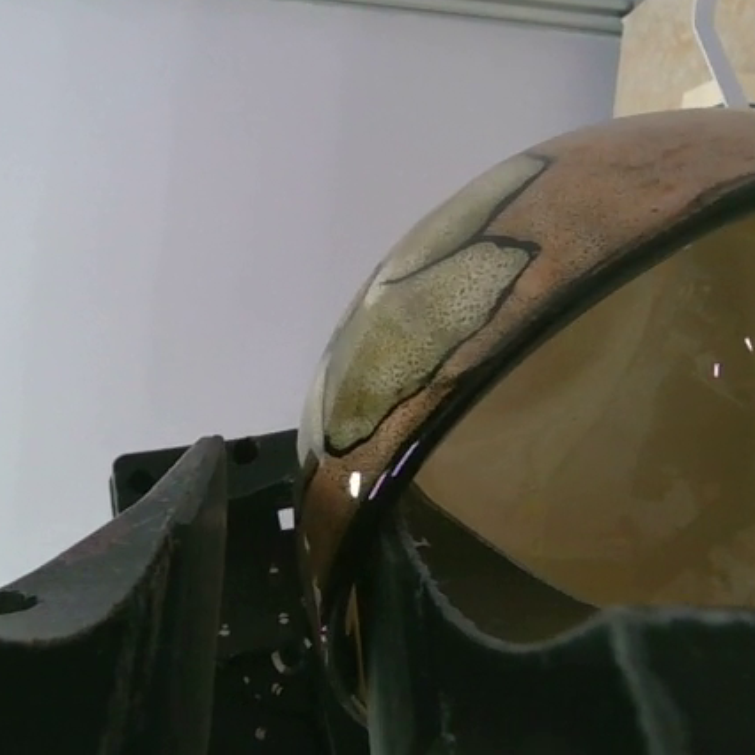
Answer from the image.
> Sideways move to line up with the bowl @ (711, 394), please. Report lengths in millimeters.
99 mm to the right
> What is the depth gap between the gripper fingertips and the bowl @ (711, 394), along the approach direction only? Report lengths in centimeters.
2.7 cm
